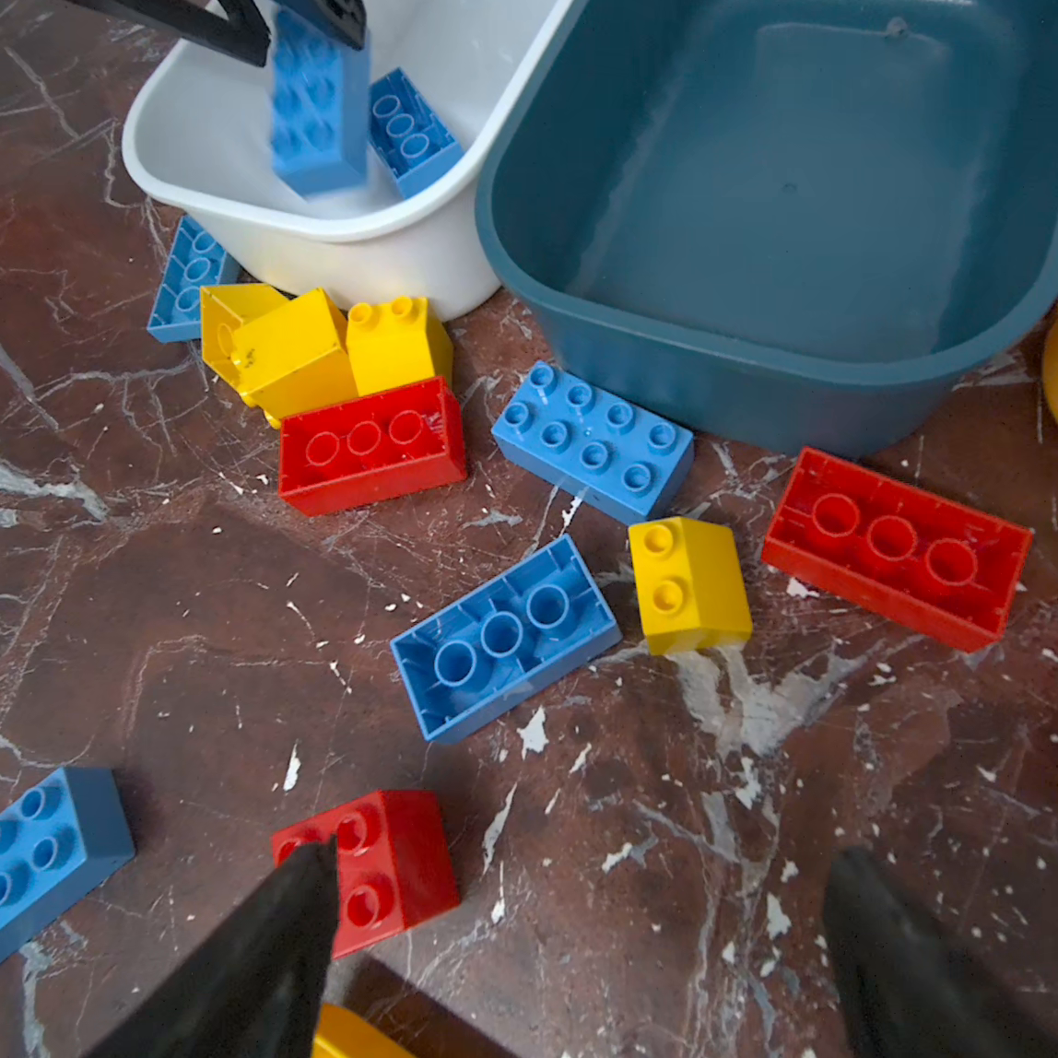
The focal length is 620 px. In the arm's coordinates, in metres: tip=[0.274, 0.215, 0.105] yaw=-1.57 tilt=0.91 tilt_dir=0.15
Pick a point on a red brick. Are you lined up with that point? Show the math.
Red brick: at (382, 861)
Spot straight below the gripper: (639, 851)
Gap right in the image ~ -0.061 m
Gap up in the image ~ -0.002 m
Image right, in the arm's axes = (cos(yaw), sin(yaw)) = (cos(-1.57), sin(-1.57)) = (0.001, -1.000)
Image up, in the arm's axes = (-sin(yaw), cos(yaw)) = (1.000, 0.001)
Move = gap right * image right + gap up * image up = -0.061 * (0.001, -1.000) + (-0.002) * (1.000, 0.001) = (-0.002, 0.061) m
New position = tip + move = (0.274, 0.215) + (-0.002, 0.061) = (0.272, 0.276) m
Length of the move = sqrt((-0.002)**2 + 0.061**2) = 0.061 m
Lined up (within 0.02 m)? 0.061 >= 0.02, so no
